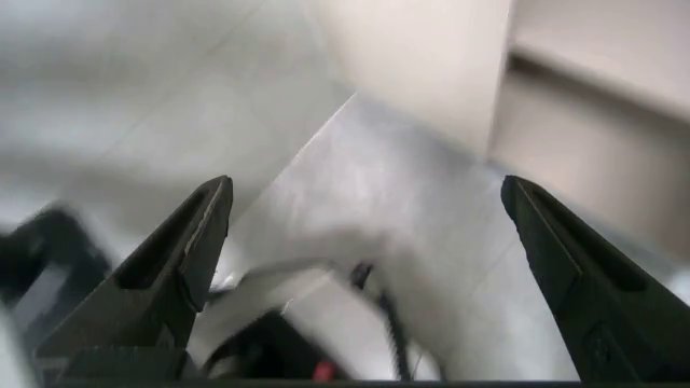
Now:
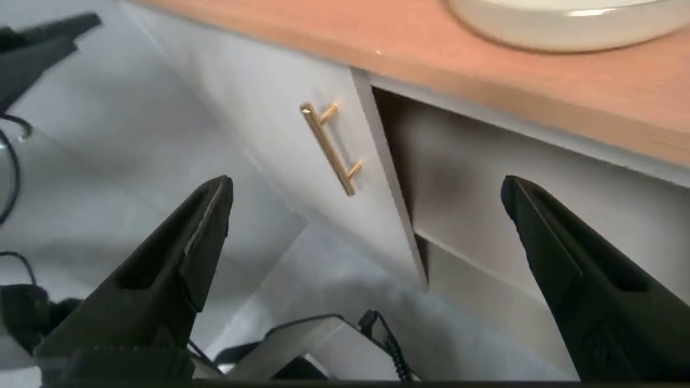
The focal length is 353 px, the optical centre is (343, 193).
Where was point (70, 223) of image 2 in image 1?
[39, 61]
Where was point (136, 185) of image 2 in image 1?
[124, 28]
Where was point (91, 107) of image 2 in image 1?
out of view
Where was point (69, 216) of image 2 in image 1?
[37, 49]
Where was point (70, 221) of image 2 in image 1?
[39, 58]
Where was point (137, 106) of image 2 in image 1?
out of view
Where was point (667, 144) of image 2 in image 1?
out of view
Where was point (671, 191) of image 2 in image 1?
out of view
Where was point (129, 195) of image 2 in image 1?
[116, 40]
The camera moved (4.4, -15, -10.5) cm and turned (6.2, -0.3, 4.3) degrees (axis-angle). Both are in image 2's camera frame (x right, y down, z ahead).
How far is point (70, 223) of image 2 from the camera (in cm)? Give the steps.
In image 1: (39, 61)
Lens distortion: small
Without the rotation = (39, 61) rotated by (-6.2, 0.3, -4.3) degrees = (44, 125)
Shift in y = 125 - 223 = -98 px
Pixels from centre = 125 - 193 = -68 px
Depth = (focal length × move down - pixels from centre × move ahead) / shift = (353 × (-15) - (-68) × (-10.5)) / (-98) = (-5295 - 714) / (-98) = -6009 / (-98) = 61.3 cm
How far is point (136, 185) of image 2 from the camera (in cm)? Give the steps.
In image 1: (124, 28)
Lens distortion: small
Without the rotation = (124, 28) rotated by (-6.2, 0.3, -4.3) degrees = (125, 89)
Shift in y = 89 - 185 = -96 px
Pixels from centre = 89 - 193 = -104 px
Depth = (focal length × move down - pixels from centre × move ahead) / shift = (353 × (-15) - (-104) × (-10.5)) / (-96) = (-5295 - 1092) / (-96) = -6387 / (-96) = 66.5 cm
